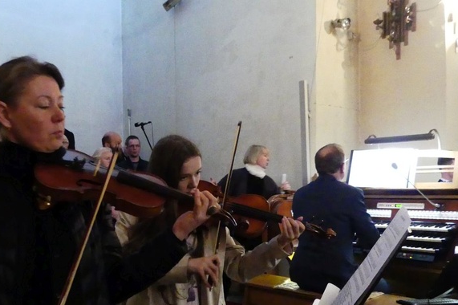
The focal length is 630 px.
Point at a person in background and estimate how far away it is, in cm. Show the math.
Pixel: (252, 185)
Edge pixels: (228, 294), (260, 145)
Apparent size = √((260 − 228)² + (294 − 145)²) = 152 px
True size ≈ 97.5 cm
Distance from the camera = focal length × true size ÷ apparent size = 630 × 97.5 ÷ 152 = 404.1 cm
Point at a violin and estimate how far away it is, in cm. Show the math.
Pixel: (118, 190)
Edge pixels: (34, 172), (235, 221)
Apparent size = √((235 − 34)² + (221 − 172)²) = 207 px
True size ≈ 56.1 cm
Distance from the camera = focal length × true size ÷ apparent size = 630 × 56.1 ÷ 207 = 170.7 cm
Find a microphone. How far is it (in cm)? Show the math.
Pixel: (419, 191)
Edge pixels: (391, 164), (439, 209)
Apparent size = √((439 − 391)² + (209 − 164)²) = 66 px
True size ≈ 29.5 cm
Distance from the camera = focal length × true size ÷ apparent size = 630 × 29.5 ÷ 66 = 281.6 cm
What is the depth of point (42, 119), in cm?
145.2
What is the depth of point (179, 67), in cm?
522.5
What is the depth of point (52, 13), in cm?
518.7
